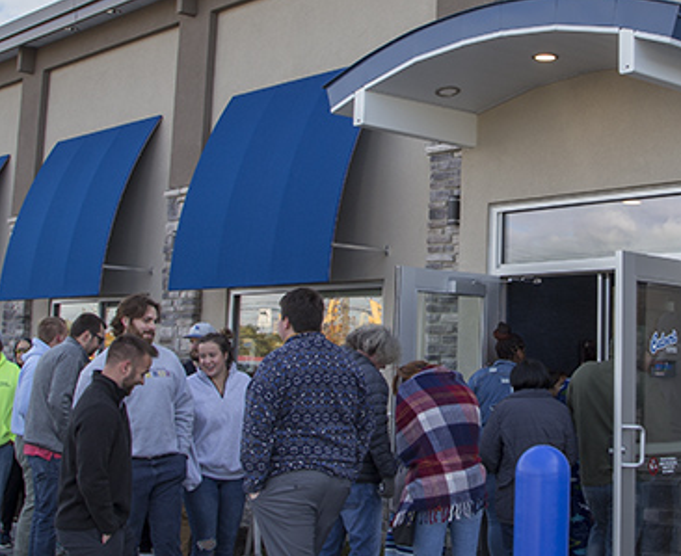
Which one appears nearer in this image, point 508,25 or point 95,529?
point 95,529

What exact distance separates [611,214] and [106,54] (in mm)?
10349

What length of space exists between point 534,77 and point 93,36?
9.96 metres

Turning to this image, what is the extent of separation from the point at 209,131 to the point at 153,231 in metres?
1.69

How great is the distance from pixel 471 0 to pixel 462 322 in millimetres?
3625

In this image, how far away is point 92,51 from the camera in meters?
17.7

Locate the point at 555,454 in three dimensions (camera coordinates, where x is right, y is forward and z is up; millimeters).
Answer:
(853, 4768, -696)

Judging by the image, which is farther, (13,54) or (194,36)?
(13,54)

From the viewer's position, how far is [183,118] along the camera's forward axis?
15.5 m

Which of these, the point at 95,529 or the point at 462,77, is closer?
the point at 95,529

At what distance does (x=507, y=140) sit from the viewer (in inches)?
399

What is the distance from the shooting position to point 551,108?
9.76 m

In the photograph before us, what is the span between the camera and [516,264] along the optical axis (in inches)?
393

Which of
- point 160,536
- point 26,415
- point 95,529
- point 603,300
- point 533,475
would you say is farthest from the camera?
point 603,300

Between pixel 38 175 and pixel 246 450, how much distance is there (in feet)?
42.3

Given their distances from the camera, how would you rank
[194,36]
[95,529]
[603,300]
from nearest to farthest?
[95,529] < [603,300] < [194,36]

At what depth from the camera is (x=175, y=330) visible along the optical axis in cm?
1501

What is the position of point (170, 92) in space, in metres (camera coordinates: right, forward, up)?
(-2.35, 16.15, 2.57)

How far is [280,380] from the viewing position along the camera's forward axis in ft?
20.6

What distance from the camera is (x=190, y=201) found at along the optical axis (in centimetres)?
1436

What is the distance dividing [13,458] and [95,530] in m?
4.41

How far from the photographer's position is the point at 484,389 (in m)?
8.88

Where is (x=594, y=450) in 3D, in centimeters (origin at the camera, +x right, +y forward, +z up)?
(178, 843, -121)
